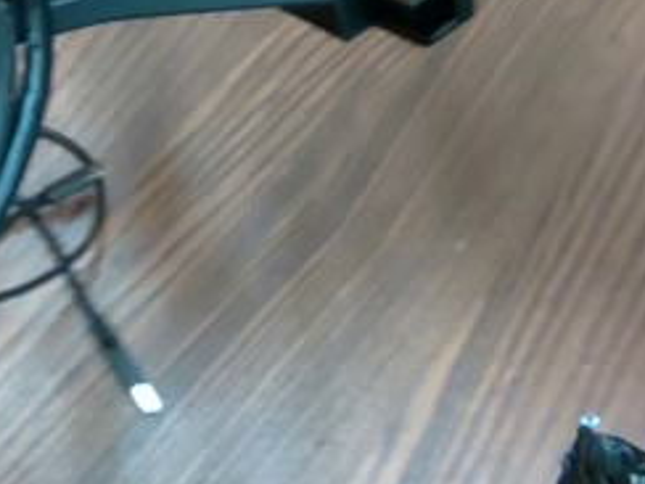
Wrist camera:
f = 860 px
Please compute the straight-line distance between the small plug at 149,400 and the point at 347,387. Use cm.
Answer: 9.0cm
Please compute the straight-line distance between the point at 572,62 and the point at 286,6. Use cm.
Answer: 33.9cm
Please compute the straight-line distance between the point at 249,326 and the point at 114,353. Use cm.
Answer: 6.3cm
